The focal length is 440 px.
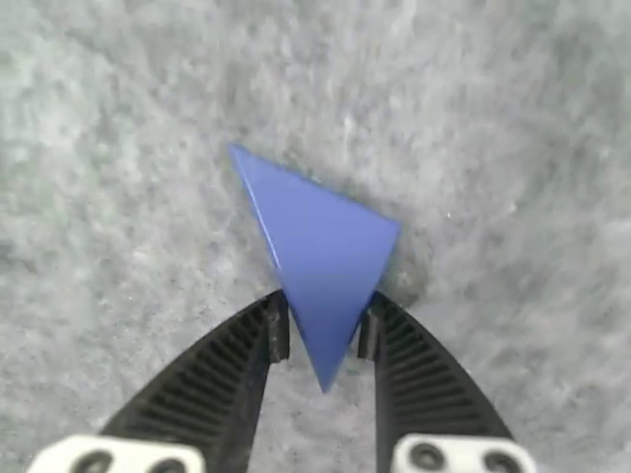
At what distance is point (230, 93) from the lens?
10.8 centimetres

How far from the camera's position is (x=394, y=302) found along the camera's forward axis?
0.132m

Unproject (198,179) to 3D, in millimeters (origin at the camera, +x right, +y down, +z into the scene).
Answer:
(-32, -15, 114)

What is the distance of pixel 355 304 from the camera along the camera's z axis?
0.117 metres

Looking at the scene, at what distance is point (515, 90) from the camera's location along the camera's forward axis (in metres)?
0.116

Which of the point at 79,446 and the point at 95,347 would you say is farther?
the point at 95,347

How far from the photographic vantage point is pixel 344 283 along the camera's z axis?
0.378 ft

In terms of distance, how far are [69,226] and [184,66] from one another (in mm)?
50

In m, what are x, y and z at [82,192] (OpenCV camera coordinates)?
(-0.061, -0.011, 0.111)

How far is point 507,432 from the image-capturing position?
0.263 feet

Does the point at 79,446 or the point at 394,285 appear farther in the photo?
the point at 394,285

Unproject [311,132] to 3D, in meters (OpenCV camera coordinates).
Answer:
(-0.004, -0.027, 0.113)

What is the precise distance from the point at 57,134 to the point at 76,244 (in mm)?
28

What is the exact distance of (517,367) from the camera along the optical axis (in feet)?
0.475

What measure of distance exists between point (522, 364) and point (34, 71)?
0.519ft

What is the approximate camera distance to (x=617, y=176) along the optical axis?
12.7cm

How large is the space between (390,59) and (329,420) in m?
0.109

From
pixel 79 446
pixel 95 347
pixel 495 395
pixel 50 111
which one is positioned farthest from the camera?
pixel 495 395

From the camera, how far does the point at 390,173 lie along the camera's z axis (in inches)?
4.70

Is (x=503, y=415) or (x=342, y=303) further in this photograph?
(x=503, y=415)

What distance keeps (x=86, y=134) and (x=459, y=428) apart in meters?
0.104

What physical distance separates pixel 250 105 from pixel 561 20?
0.080m

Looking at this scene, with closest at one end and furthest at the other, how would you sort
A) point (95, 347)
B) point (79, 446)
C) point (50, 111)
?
point (79, 446)
point (50, 111)
point (95, 347)
